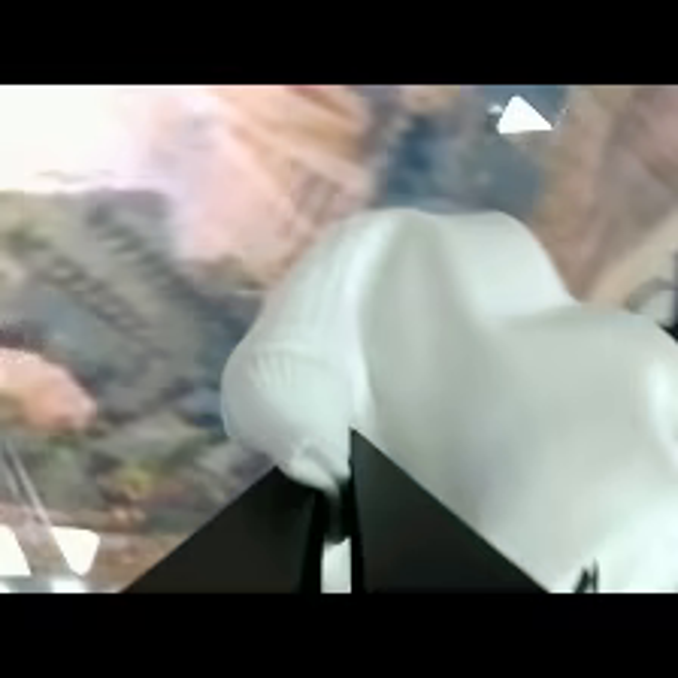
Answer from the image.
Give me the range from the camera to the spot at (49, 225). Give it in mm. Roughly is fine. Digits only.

151

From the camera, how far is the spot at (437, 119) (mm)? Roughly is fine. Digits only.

200

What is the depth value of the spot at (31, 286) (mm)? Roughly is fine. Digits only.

153

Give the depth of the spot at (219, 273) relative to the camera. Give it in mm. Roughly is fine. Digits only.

178

